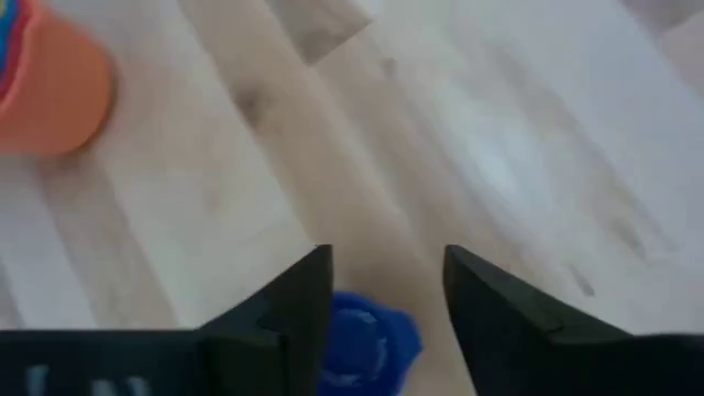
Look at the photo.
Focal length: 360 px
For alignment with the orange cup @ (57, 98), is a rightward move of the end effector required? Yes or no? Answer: No.
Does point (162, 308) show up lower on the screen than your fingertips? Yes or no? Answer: Yes.
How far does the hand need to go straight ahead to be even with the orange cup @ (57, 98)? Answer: About 89 mm.
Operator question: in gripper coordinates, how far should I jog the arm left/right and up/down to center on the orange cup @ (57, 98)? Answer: Left: 162 mm, up: 42 mm.
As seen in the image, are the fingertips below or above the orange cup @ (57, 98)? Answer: Below.
